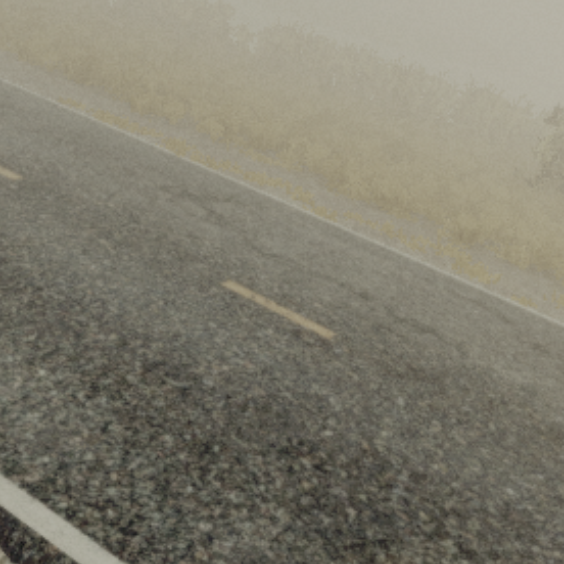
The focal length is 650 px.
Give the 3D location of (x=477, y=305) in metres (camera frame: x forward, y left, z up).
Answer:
(8.99, -2.78, -0.35)

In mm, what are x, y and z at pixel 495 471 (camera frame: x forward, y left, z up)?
(5483, -1906, -1683)

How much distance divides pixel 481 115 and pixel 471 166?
6271 millimetres

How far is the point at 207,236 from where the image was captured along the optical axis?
9.03 meters

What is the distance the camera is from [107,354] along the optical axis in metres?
6.09

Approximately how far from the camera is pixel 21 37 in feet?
64.8

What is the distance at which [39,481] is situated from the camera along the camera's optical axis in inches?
183

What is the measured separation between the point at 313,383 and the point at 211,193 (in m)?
5.33

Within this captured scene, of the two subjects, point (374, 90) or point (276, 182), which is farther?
point (374, 90)

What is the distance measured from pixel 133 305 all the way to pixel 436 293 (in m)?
4.24

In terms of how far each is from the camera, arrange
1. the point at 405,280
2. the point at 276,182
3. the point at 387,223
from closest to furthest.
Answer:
the point at 405,280 < the point at 387,223 < the point at 276,182

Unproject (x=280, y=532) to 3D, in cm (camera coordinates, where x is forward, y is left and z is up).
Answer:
(451, 0, -178)

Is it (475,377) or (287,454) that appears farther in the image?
(475,377)

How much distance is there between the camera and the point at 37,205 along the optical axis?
8.74 metres

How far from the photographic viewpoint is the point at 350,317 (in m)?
7.67

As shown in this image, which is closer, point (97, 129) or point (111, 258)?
point (111, 258)

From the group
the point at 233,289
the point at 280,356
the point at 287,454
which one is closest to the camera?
the point at 287,454

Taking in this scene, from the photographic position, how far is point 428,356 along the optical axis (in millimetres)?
7173

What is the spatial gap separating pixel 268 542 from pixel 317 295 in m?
4.02

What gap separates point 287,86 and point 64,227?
15.1 m

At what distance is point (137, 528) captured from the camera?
4389 millimetres

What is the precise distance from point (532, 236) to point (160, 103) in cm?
869

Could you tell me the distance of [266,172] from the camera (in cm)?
1343
